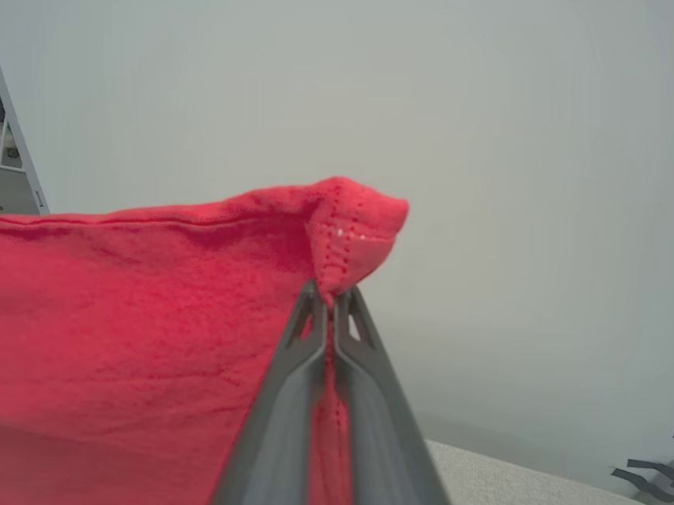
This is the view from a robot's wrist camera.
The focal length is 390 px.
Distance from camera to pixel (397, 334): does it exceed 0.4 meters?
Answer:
yes
